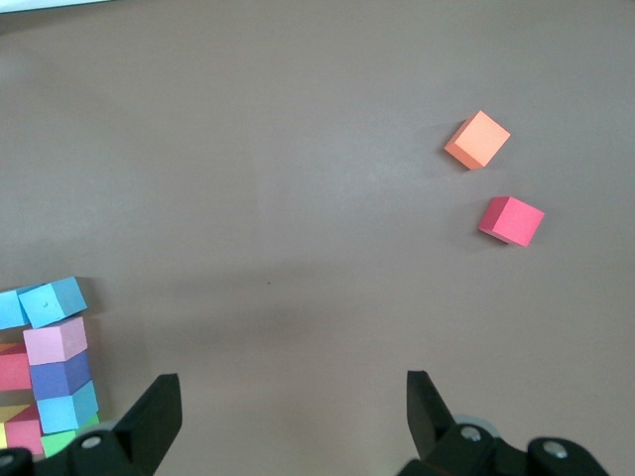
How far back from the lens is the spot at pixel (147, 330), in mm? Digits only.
685
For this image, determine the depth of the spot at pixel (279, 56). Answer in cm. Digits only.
63.8
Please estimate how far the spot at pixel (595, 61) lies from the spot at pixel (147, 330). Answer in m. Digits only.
0.890
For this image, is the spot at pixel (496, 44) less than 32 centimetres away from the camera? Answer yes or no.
No.
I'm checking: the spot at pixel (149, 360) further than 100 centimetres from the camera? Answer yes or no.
No.
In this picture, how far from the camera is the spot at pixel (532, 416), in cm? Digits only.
68.1
